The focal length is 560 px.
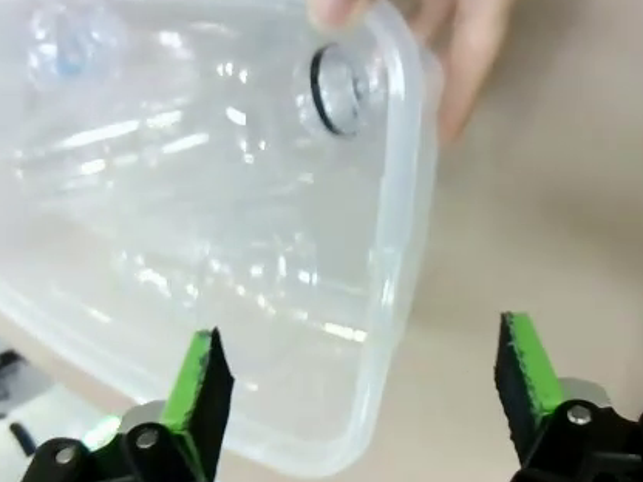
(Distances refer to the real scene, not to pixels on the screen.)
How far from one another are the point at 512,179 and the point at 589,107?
68 millimetres

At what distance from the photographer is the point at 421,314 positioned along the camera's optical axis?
0.397 meters

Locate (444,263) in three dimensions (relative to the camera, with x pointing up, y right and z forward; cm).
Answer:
(-1.6, 8.4, 38.0)

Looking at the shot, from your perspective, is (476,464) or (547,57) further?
(476,464)

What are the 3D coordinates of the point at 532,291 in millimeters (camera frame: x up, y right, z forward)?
(-34, 139, 354)

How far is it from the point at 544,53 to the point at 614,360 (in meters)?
0.207

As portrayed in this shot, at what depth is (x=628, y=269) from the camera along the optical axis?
12.58 inches

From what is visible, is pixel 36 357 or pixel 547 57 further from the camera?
pixel 36 357

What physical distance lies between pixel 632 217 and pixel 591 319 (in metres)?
0.073

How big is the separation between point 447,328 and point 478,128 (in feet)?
0.465

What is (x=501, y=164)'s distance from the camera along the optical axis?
344mm

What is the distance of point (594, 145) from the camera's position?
1.027 ft

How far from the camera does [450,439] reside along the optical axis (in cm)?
41.0

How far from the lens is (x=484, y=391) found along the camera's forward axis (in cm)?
38.7

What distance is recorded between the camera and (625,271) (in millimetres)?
320

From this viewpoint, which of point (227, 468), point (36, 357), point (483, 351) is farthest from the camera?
point (36, 357)

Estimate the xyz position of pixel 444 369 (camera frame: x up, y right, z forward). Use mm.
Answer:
(-95, 89, 399)

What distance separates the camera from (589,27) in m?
0.295

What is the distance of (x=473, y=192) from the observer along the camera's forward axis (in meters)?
0.358

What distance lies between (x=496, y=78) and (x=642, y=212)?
0.125 m

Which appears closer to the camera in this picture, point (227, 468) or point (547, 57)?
point (547, 57)

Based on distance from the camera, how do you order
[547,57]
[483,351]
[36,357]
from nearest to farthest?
[547,57]
[483,351]
[36,357]

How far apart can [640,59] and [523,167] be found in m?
0.102
